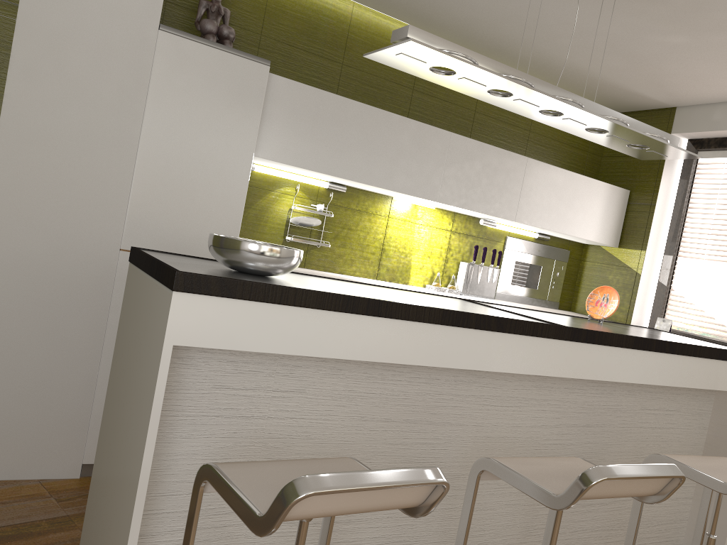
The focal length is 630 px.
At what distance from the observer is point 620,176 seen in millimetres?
4776

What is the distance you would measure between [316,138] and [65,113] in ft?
4.05

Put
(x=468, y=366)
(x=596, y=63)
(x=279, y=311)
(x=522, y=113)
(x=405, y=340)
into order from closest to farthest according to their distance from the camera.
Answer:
(x=279, y=311) < (x=405, y=340) < (x=468, y=366) < (x=522, y=113) < (x=596, y=63)

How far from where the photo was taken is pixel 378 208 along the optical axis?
4009 millimetres

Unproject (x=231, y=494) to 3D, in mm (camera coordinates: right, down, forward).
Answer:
(-274, 462, 1311)

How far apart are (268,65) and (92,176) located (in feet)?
3.22

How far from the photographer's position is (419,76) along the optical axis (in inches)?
97.6

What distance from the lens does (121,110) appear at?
276 cm

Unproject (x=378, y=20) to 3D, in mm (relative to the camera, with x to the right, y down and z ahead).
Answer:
(93, -1537, 3835)

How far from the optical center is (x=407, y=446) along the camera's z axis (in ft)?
7.67

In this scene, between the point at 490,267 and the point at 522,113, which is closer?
the point at 522,113

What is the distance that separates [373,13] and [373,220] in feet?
4.10

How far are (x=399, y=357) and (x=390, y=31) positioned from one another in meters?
2.57

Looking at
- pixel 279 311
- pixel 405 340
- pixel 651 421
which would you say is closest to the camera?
pixel 279 311

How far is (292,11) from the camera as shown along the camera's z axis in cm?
356

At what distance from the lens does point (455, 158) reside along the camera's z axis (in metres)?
3.84

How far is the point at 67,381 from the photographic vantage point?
9.17 ft

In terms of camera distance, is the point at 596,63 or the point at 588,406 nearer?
the point at 588,406

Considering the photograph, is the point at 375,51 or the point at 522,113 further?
the point at 522,113

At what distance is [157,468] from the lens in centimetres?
188

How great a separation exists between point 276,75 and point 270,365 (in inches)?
70.2

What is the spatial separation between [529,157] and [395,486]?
3747 millimetres

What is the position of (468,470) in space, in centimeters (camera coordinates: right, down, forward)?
(42, 79, 250)
